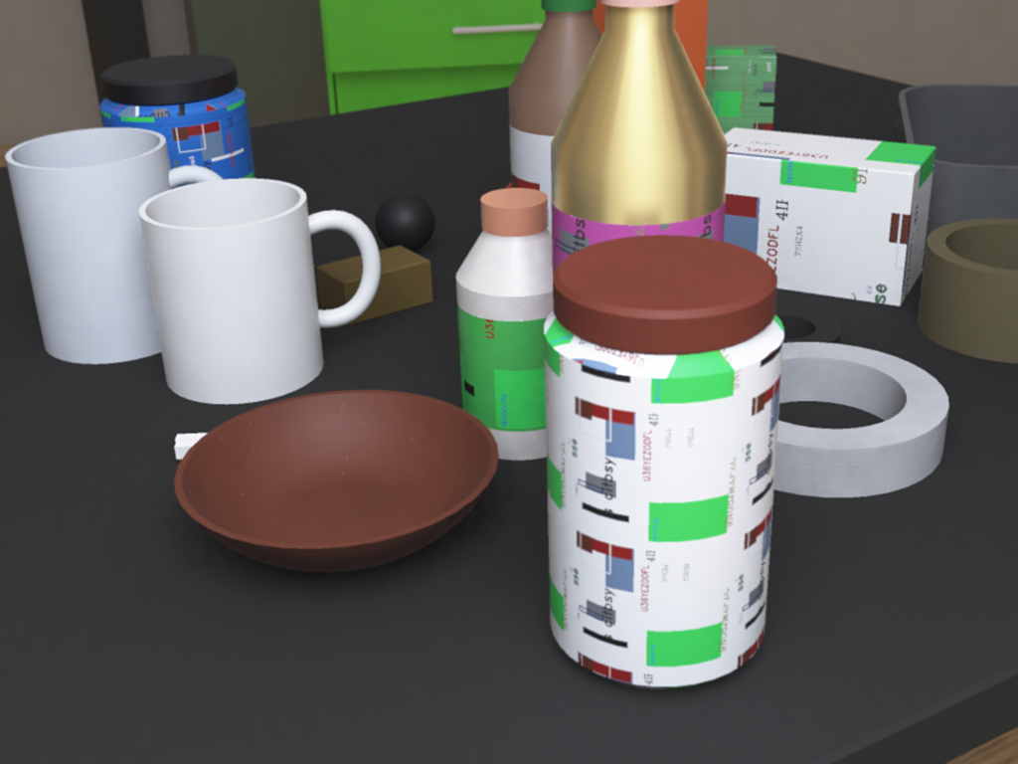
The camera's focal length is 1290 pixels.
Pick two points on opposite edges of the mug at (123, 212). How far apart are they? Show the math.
Actual size ≈ 13.6 cm
Opposite edges: (106, 128), (152, 354)
Apparent size = √((152 − 106)² + (354 − 128)²) = 231 px
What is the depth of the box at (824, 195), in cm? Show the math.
Actual size ≈ 9.6 cm
Opposite edges: (816, 293), (830, 137)
Apparent size = √((830 − 816)² + (293 − 137)²) = 157 px
Distance = focal length × actual size / apparent size = 1290 × 9.6 / 157 = 78.9 cm
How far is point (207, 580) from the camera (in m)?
0.519
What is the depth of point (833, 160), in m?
0.743
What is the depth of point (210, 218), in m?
0.701
